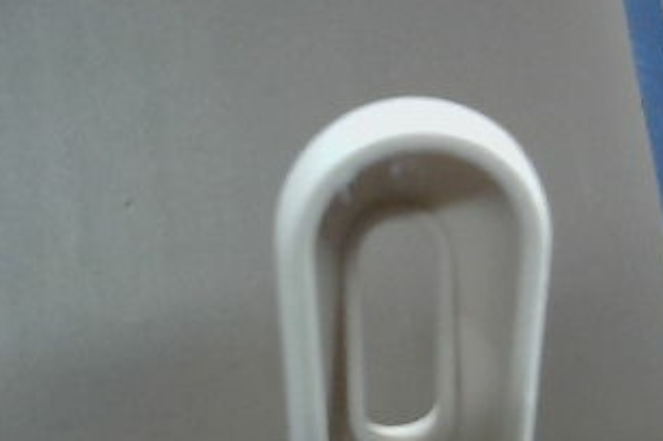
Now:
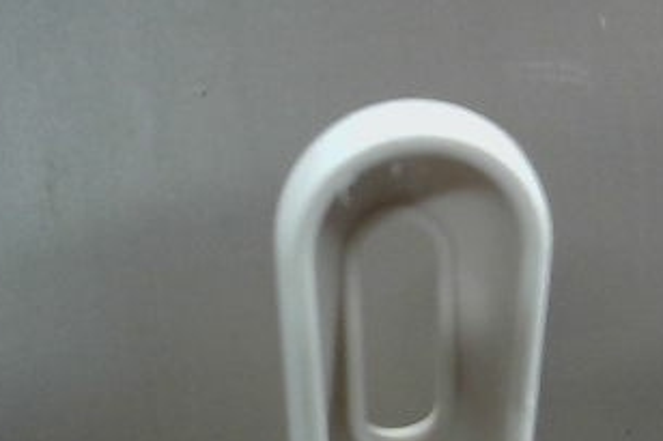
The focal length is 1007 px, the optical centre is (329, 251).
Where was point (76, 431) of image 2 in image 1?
out of view
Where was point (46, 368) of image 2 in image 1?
out of view
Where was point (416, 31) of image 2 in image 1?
hidden
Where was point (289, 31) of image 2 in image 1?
[208, 145]
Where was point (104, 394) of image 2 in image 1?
out of view
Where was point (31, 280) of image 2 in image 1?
out of view
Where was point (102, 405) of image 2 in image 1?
out of view
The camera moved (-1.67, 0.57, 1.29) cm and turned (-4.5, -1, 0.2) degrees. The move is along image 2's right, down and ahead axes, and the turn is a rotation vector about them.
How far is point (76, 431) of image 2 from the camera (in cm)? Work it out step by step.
Same point in image 1: out of view, so can't triangulate
Estimated depth: about 23.6 cm
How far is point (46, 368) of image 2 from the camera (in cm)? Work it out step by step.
Same point in image 1: out of view, so can't triangulate
Estimated depth: about 23.5 cm
